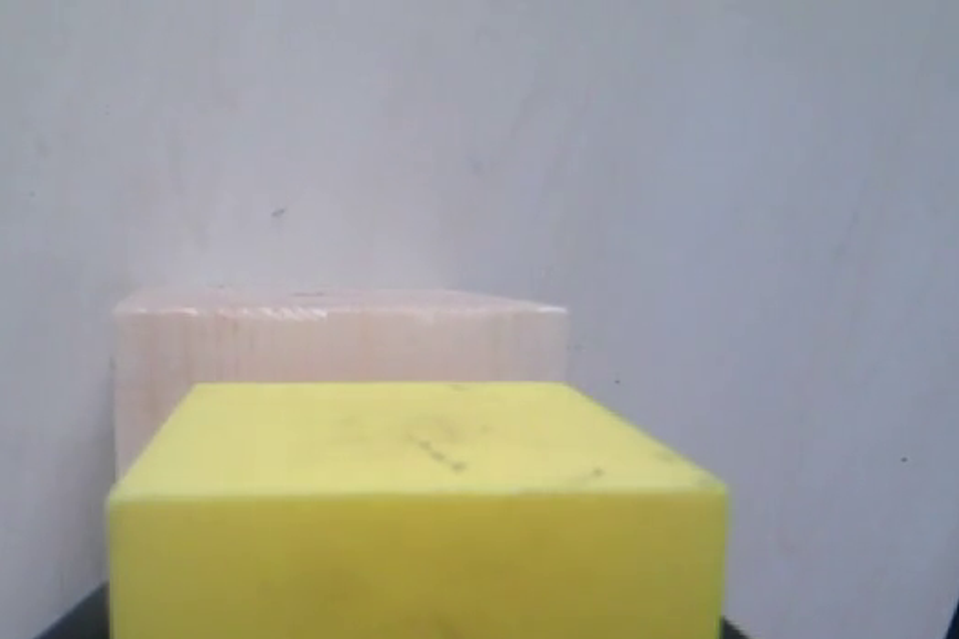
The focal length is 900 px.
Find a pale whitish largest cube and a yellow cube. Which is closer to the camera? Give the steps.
Pale whitish largest cube: at (222, 334), depth ~ 14.9 cm
Yellow cube: at (416, 612), depth ~ 8.7 cm
Compare the depths: 8.7 < 14.9
Closer: yellow cube
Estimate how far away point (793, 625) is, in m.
0.278
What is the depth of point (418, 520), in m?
0.085
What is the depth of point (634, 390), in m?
0.255
